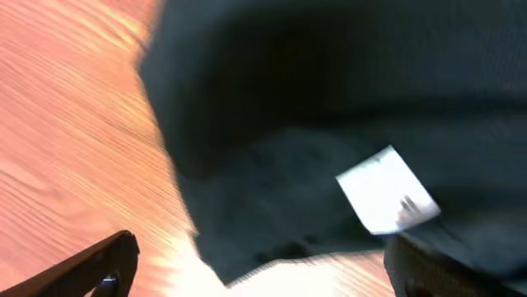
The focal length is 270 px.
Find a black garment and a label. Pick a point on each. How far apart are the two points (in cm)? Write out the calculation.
Black garment: at (293, 83), depth ≈ 15.6 cm
Label: at (392, 202), depth ≈ 15.4 cm
Difference in the image plane ≈ 9.0 cm
Depth difference = 15.6 − 15.4 = 0.2 cm
Straight-line distance = √(difference in the image plane² + depth difference²) = √(9.0² + 0.2²) = 9.0 cm
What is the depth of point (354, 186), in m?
0.159
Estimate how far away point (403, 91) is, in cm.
14.1
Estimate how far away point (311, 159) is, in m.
0.164
